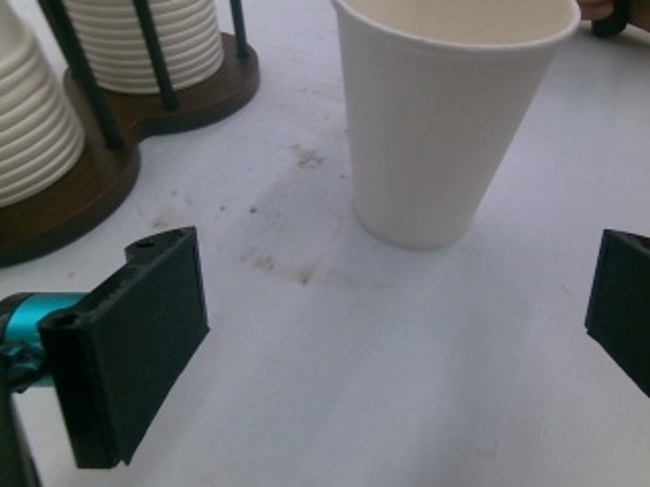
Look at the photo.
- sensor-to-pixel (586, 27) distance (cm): 34.6
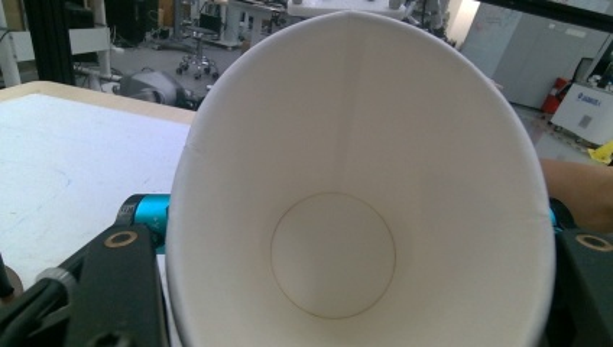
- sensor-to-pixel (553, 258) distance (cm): 6.2
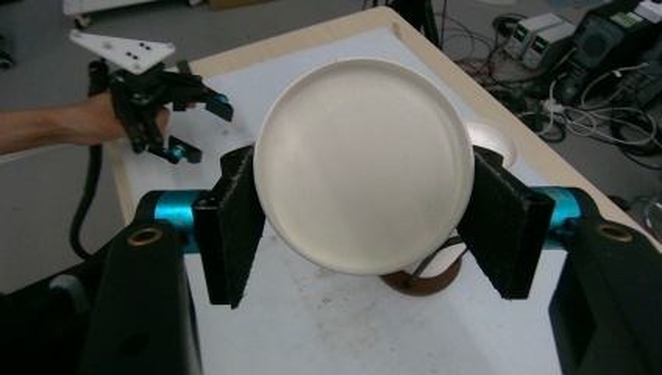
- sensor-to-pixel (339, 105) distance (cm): 9.7
